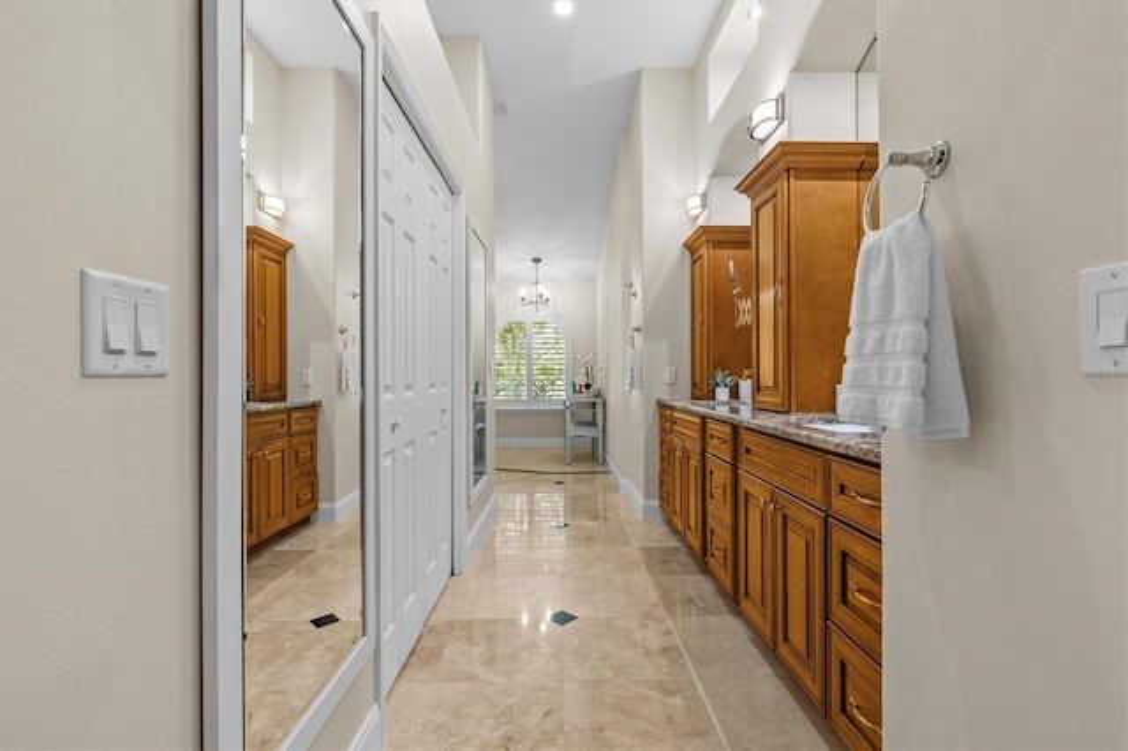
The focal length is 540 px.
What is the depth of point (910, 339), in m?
0.854
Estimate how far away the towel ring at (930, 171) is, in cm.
92.0
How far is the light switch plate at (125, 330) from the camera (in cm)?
66.7
